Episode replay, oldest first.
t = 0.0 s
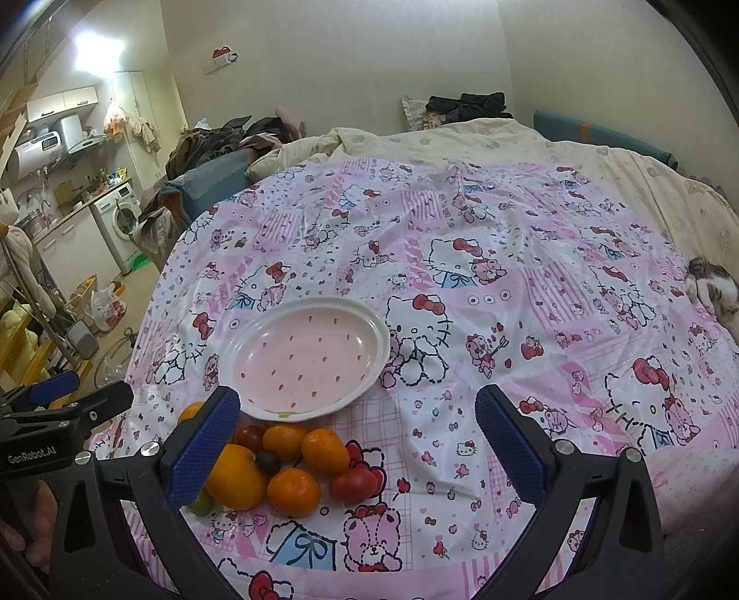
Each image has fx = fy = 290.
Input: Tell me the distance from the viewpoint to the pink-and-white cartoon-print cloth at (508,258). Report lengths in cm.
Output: Approximately 37.5 centimeters.
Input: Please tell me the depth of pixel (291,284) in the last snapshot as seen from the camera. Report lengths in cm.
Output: Approximately 43.4 centimeters.
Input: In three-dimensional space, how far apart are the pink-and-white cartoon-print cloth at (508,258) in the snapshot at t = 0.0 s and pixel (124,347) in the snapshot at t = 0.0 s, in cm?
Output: Approximately 177.7 centimeters.
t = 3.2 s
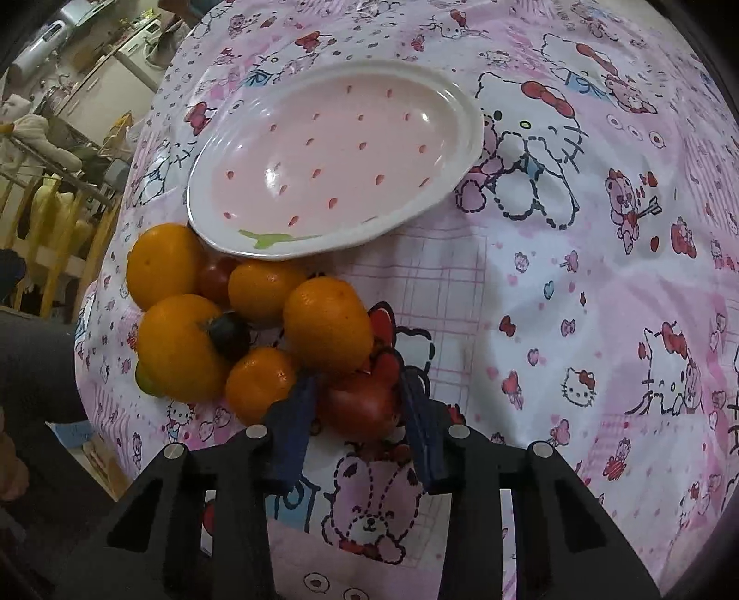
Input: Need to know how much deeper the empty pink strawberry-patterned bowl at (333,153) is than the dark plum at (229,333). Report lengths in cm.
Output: Approximately 4.9 centimeters.
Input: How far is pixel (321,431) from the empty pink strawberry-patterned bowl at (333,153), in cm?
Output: Approximately 17.4 centimeters.
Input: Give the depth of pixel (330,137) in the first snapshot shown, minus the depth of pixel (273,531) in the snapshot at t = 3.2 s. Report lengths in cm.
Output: 88.9 centimeters.
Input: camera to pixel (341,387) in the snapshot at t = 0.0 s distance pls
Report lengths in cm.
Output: Approximately 29.1 centimeters.
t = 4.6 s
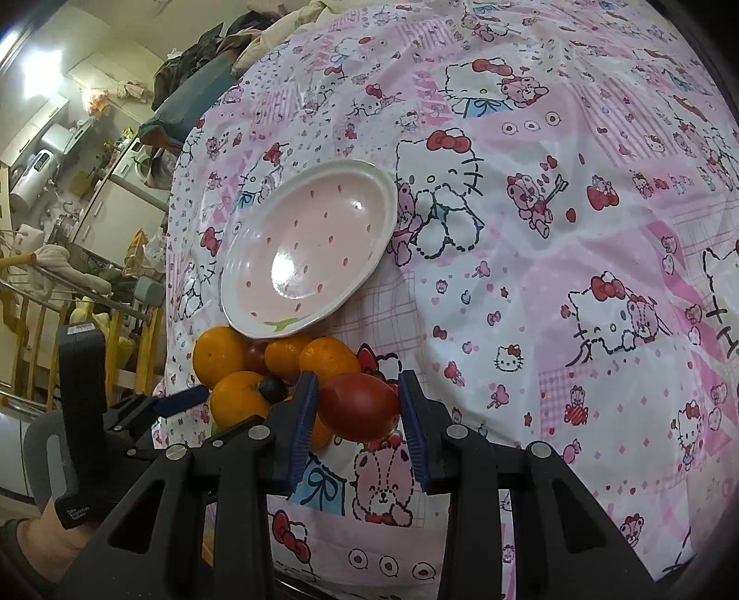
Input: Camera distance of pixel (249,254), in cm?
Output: Approximately 30.1 centimeters.
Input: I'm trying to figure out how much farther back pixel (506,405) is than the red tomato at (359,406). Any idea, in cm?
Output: Approximately 2.2 centimeters.
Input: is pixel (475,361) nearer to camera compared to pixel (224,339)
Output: Yep.
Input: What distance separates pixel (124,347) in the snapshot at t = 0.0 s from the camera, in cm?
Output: Approximately 120.5 centimeters.
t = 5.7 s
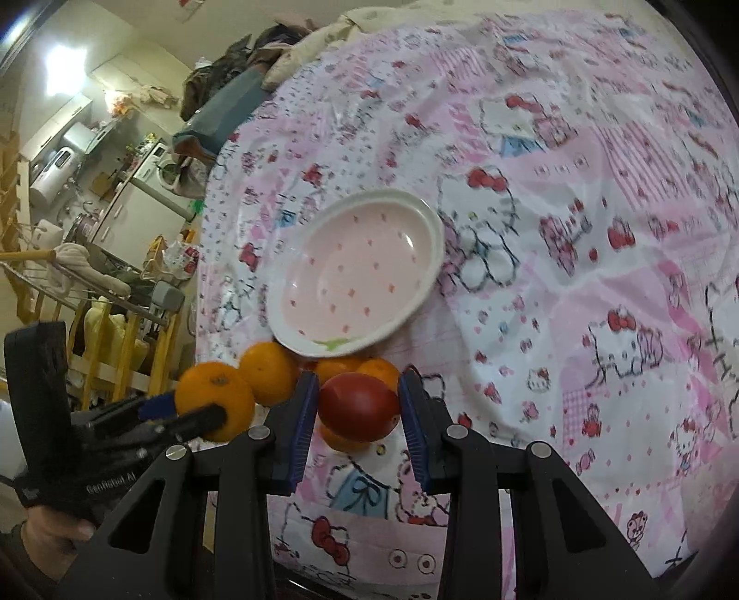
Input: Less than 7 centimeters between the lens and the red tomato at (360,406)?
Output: Nope.
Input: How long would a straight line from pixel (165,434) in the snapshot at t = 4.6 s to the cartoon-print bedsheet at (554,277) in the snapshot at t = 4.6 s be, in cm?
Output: Approximately 43.1 centimeters.
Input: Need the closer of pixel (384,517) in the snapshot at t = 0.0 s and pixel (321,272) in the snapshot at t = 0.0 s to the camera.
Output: Pixel (384,517) in the snapshot at t = 0.0 s.
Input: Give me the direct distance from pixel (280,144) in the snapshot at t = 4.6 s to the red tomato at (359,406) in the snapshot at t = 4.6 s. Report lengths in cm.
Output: Approximately 41.0 centimeters.
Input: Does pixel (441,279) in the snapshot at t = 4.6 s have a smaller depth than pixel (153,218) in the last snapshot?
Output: Yep.
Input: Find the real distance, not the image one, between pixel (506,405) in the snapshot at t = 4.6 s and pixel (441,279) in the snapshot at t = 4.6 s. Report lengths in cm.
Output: Approximately 9.0 centimeters.
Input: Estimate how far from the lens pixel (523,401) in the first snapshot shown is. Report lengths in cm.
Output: Approximately 23.1 centimeters.
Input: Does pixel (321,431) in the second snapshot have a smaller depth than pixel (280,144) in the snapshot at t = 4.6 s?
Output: Yep.
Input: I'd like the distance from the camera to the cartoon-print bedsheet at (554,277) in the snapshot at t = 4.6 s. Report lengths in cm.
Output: Approximately 15.0 centimeters.
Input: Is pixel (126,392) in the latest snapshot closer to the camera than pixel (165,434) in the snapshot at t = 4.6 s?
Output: Nope.
